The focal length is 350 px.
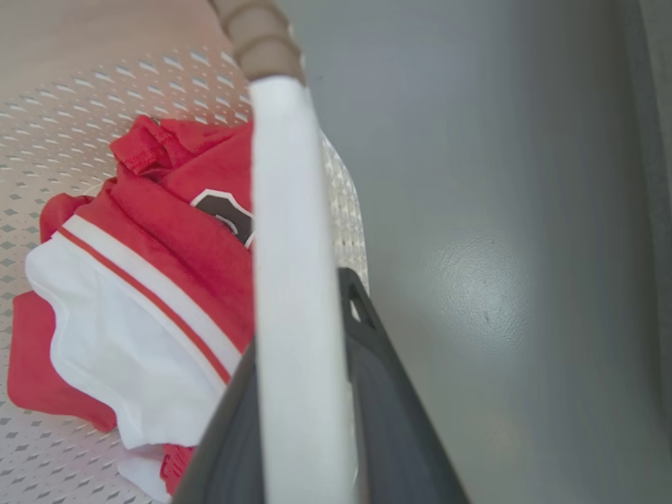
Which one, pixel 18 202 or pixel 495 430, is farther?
pixel 495 430

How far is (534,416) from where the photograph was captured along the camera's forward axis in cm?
27.4

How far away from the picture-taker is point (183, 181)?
179mm

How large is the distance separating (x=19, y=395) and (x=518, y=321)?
1.147ft

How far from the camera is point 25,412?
192 millimetres

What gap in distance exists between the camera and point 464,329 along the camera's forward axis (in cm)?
29.1

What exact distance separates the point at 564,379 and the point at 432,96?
0.253 meters

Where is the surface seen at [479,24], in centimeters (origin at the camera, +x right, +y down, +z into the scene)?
(12.5, -19.8, 30.4)

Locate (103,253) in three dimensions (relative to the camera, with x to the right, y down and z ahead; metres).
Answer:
(-0.115, 0.001, 0.160)

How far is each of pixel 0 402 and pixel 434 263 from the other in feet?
1.056

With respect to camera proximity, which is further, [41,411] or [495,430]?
[495,430]

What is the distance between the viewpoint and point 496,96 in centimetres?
29.8

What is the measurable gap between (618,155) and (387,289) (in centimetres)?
20.3

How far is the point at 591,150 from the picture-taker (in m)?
0.278

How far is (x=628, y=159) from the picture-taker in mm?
271

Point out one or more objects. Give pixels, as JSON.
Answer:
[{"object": "white bar", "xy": [288, 246]}]

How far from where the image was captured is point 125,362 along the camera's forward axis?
159 mm
